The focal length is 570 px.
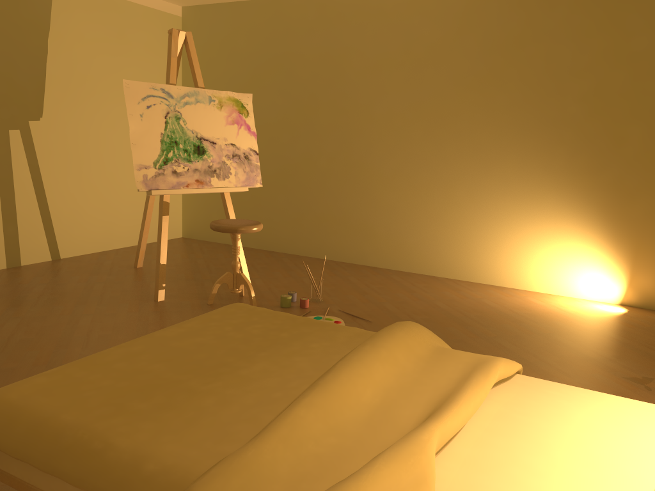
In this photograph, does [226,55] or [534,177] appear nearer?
[534,177]

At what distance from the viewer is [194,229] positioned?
614 cm

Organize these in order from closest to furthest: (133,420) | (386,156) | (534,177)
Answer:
(133,420) → (534,177) → (386,156)

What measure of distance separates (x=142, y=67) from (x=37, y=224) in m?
1.83

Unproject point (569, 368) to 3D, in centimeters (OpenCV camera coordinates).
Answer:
(126, 64, 295)

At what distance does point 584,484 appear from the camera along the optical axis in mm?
1251

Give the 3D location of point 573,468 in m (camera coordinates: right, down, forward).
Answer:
(0.57, 0.52, 1.31)

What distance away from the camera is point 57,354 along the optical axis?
2830 millimetres

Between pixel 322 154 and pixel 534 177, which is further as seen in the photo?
pixel 322 154

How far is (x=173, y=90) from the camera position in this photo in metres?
3.89

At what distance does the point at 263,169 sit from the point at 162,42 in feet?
5.32

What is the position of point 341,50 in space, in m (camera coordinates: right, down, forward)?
(0.13, -1.73, 5.03)

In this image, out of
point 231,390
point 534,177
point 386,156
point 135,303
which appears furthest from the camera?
point 386,156

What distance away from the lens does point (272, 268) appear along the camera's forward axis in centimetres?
494

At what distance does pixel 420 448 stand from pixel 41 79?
4.59 m

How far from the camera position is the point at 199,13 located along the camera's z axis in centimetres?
572

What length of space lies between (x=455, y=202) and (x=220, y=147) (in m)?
1.98

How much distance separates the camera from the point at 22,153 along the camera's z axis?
14.8 ft

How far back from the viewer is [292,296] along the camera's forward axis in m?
3.92

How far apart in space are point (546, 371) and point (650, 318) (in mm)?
1509

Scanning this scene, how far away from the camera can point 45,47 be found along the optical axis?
180 inches

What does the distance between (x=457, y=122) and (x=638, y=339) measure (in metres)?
2.13

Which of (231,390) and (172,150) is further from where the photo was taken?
(172,150)
